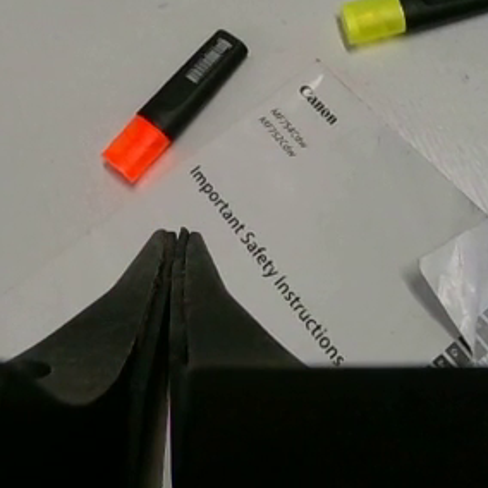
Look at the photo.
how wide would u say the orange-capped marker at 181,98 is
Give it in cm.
2.5
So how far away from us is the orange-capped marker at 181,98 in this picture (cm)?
38.8
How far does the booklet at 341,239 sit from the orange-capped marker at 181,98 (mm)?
122
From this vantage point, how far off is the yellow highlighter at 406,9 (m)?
0.379
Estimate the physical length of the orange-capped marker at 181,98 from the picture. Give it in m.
0.104
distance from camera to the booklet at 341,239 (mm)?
340
